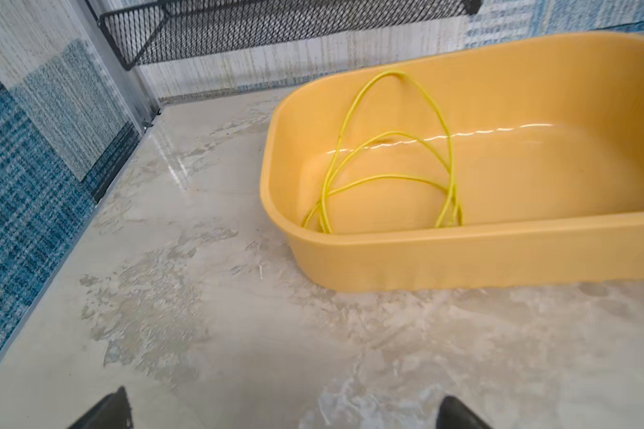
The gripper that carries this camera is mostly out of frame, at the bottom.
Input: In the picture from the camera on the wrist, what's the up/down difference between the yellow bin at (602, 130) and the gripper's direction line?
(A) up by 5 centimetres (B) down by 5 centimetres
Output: A
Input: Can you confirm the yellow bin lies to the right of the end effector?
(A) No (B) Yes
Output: B
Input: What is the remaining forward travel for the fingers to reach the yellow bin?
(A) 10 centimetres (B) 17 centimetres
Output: B
